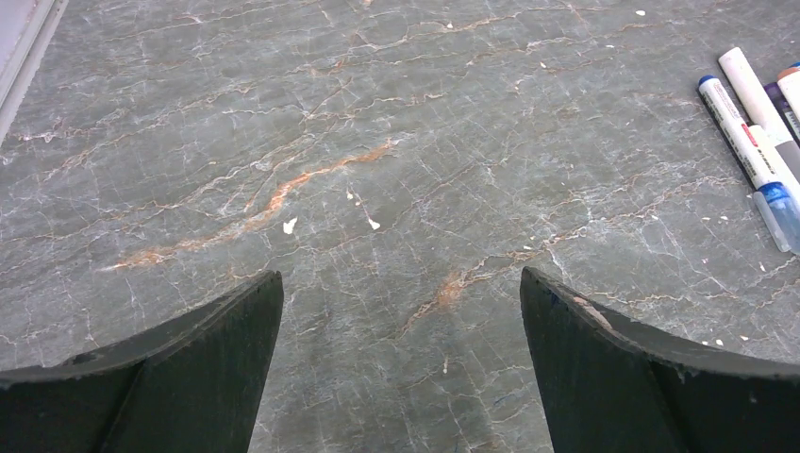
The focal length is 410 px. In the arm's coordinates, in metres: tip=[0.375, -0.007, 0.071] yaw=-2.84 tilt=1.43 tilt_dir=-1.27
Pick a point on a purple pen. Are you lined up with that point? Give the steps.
Purple pen: pixel (774, 90)
Spot straight below the gripper: (405, 330)
Gap right in the picture: about 0.252 m
Gap up in the picture: about 0.158 m
Picture right, in the arm's axes = (cos(yaw), sin(yaw)) = (cos(-2.84), sin(-2.84)) = (-0.955, -0.297)
Picture up, in the arm's axes = (-sin(yaw), cos(yaw)) = (0.297, -0.955)
Move = gap right * picture right + gap up * picture up = 0.252 * (-0.955, -0.297) + 0.158 * (0.297, -0.955) = (-0.194, -0.226) m
New position = tip + move = (0.375, -0.007) + (-0.194, -0.226) = (0.181, -0.233) m
Distance to move = sqrt((-0.194)^2 + (-0.226)^2) = 0.298 m
Lined up (within 0.02 m)? 0.298 >= 0.02, so no
